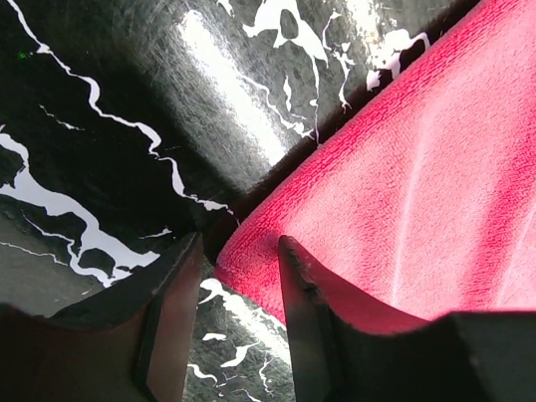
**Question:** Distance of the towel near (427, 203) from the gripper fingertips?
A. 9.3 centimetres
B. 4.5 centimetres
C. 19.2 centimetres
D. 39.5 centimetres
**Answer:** A.

